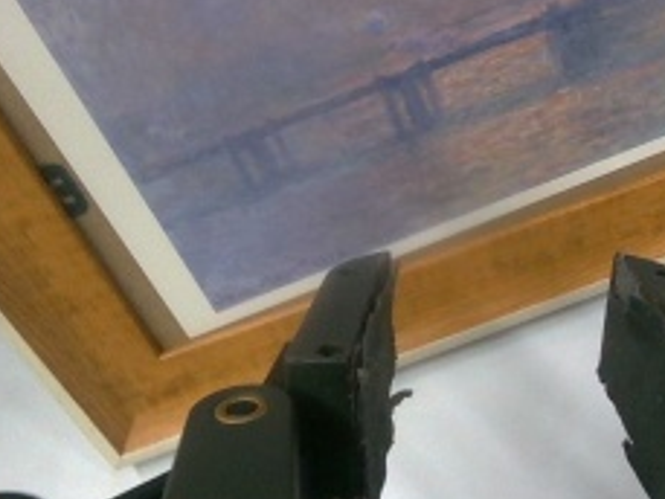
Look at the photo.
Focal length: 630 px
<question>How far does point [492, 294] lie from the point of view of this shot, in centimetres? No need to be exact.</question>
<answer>The depth is 19 centimetres.</answer>
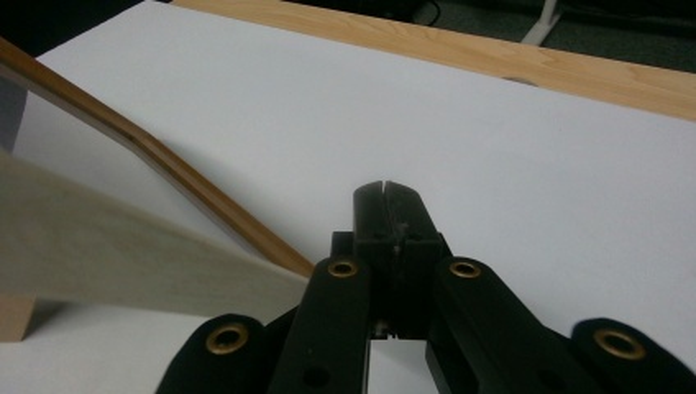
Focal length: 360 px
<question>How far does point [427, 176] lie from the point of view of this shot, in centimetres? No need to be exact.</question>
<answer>The depth is 25 centimetres.</answer>
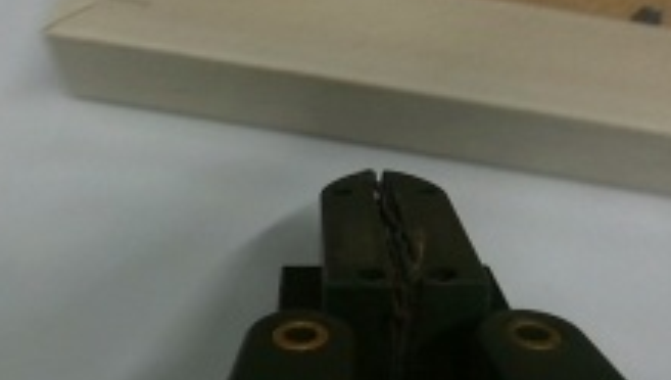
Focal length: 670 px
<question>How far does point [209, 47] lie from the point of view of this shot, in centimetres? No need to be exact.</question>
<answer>The depth is 15 centimetres.</answer>
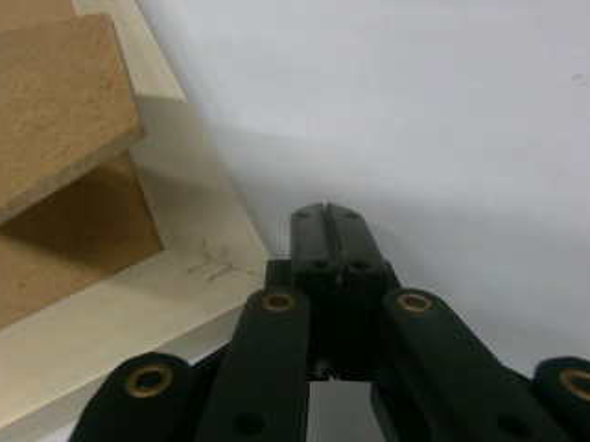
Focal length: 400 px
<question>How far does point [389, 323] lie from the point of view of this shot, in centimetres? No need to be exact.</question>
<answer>The depth is 7 centimetres.</answer>
